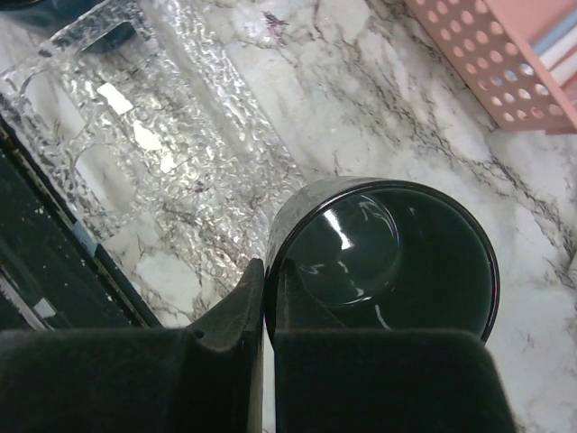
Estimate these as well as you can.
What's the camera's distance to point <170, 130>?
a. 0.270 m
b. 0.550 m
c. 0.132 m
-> a. 0.270 m
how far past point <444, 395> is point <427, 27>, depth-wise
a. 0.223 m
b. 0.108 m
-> a. 0.223 m
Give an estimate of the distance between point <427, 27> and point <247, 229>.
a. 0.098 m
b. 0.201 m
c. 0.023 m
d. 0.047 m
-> b. 0.201 m
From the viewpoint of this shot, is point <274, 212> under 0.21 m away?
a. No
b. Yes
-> a. No
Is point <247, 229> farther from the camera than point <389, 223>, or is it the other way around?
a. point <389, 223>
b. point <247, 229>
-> b. point <247, 229>
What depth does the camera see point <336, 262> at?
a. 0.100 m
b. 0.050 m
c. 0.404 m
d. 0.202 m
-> d. 0.202 m
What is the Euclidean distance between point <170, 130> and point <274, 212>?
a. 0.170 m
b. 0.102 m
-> b. 0.102 m
